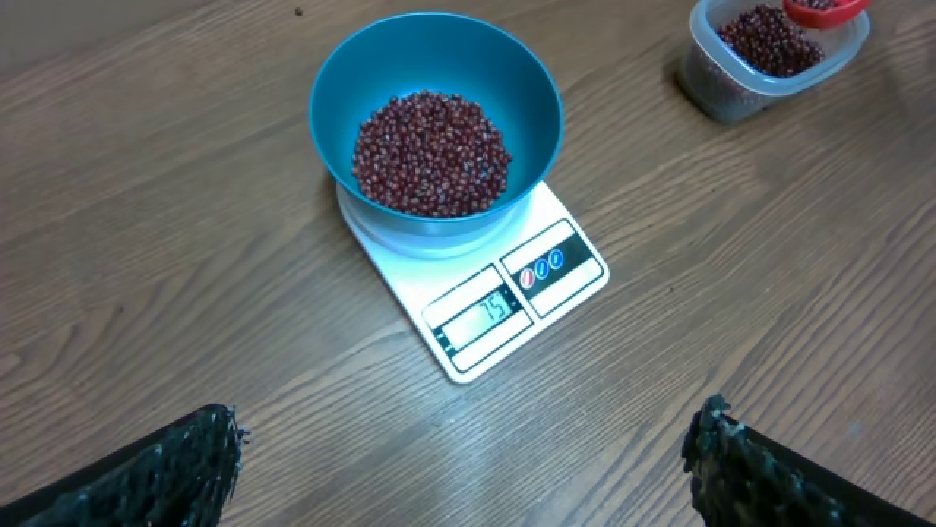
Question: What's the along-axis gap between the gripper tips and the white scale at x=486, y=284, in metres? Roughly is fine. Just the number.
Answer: 0.24

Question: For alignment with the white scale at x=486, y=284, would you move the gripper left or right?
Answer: right

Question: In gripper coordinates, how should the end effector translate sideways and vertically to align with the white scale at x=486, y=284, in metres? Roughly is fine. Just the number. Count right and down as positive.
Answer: [0.01, 0.10]

